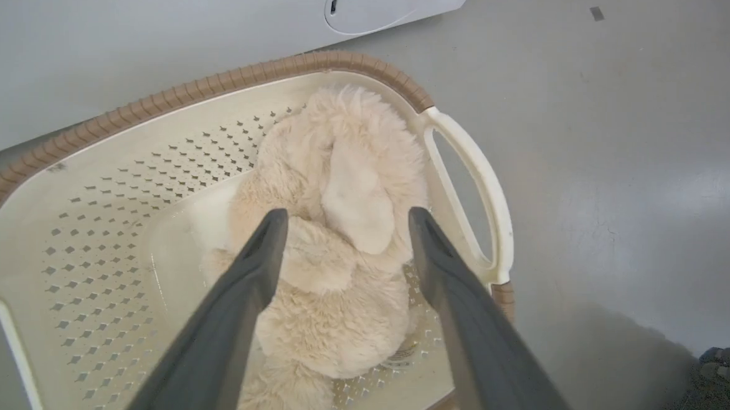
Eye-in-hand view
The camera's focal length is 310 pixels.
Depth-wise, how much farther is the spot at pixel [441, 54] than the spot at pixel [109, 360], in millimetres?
143 mm behind.
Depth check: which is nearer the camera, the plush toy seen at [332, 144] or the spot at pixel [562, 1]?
The plush toy seen at [332, 144], I think.
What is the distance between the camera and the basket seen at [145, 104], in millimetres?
175 mm, roughly.
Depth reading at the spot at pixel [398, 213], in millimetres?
Around 180 mm.
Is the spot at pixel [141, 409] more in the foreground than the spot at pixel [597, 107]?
Yes.
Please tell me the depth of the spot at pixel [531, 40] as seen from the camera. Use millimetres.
Close to 385 mm.
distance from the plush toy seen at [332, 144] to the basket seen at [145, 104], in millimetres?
Around 117 mm.
